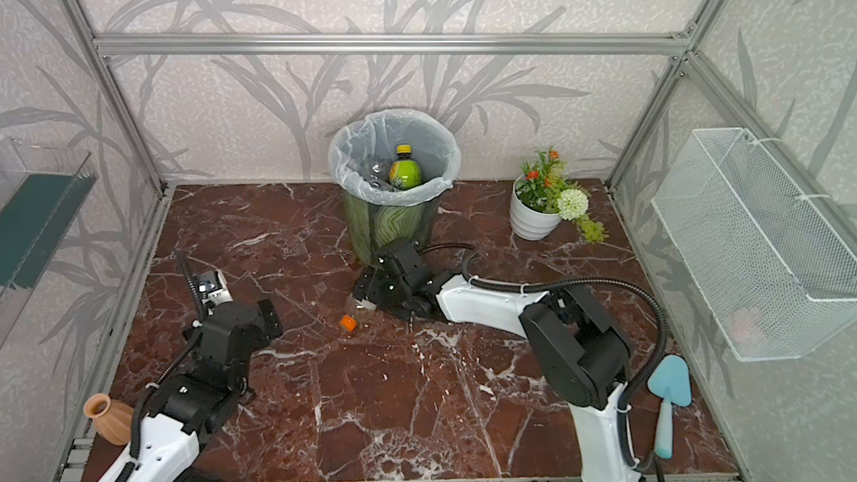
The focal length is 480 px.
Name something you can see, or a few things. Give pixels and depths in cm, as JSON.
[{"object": "white pot with flowers", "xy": [544, 194], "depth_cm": 102.9}]
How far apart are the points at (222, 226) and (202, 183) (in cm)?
16.3
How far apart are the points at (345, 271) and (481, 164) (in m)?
0.465
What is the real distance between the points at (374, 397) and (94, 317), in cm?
61.1
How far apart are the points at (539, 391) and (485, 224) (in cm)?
40.6
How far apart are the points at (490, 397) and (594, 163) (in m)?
0.689
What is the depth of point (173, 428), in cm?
53.2
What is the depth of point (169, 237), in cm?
112.9
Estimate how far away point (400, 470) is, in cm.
80.4
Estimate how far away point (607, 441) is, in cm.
58.6
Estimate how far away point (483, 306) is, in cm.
64.3
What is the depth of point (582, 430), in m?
0.607
